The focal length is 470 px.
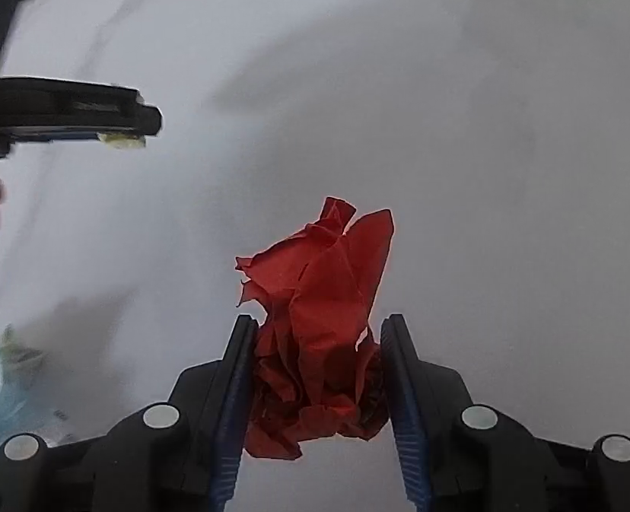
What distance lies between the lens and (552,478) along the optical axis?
6.5 cm

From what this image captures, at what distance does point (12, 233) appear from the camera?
34.4cm

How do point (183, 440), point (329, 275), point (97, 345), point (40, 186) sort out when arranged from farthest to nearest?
1. point (40, 186)
2. point (97, 345)
3. point (329, 275)
4. point (183, 440)

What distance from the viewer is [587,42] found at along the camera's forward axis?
24.6 cm

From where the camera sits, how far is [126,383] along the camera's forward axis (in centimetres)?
23.7

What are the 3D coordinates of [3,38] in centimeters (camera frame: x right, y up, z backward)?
(-12.4, 8.2, -13.9)

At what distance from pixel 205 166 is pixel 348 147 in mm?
97

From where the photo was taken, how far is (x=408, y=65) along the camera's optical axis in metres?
0.285

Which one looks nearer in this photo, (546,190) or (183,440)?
(183,440)

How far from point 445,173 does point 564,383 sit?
0.405ft

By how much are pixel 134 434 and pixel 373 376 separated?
0.055m

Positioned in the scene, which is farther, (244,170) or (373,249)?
(244,170)

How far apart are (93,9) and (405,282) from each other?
1.997ft

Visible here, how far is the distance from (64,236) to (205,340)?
6.49 inches

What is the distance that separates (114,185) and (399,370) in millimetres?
292

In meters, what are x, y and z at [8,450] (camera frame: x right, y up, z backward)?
(-0.053, -0.035, -0.064)

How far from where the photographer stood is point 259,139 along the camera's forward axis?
293mm

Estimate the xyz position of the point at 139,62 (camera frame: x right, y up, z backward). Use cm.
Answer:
(-17.3, 18.6, -40.6)

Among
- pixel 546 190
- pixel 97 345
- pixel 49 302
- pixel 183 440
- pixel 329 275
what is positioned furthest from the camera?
pixel 49 302

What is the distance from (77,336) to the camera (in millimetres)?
265

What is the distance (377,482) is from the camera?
177 millimetres

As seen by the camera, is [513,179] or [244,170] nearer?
[513,179]

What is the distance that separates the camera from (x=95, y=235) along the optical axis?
0.994ft
